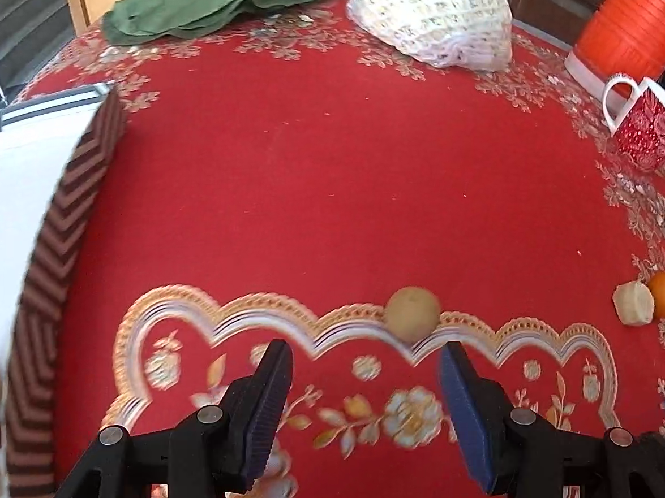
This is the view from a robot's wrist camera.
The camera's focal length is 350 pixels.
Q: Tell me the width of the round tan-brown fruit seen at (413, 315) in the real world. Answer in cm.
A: 2.5 cm.
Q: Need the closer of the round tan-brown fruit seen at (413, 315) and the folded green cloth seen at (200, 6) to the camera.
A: The round tan-brown fruit.
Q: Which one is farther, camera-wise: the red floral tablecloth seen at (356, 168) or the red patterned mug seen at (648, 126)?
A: The red patterned mug.
